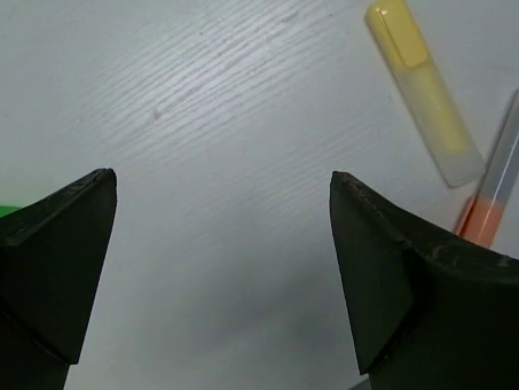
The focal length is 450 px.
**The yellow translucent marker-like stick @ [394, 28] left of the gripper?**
No.

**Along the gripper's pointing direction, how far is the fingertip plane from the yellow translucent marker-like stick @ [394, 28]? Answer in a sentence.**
Along where the gripper points, the separation between its tips and the yellow translucent marker-like stick @ [394, 28] is 13.0 cm.

